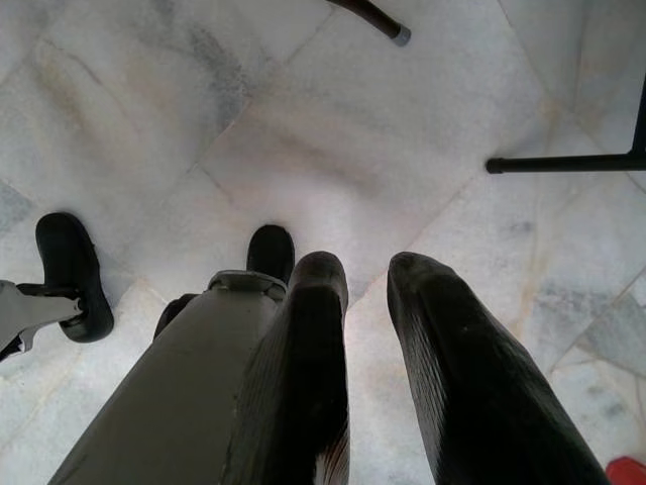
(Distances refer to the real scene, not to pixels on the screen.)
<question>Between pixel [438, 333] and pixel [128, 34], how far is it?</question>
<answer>My estimate is 27.7 inches.</answer>
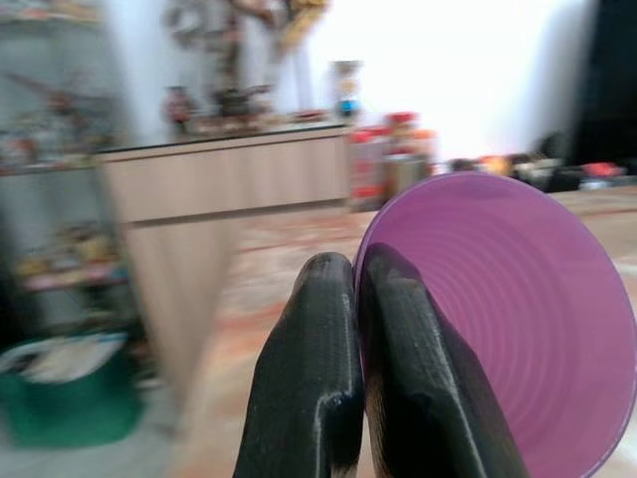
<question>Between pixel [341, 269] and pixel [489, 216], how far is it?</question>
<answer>My estimate is 2.6 inches.</answer>
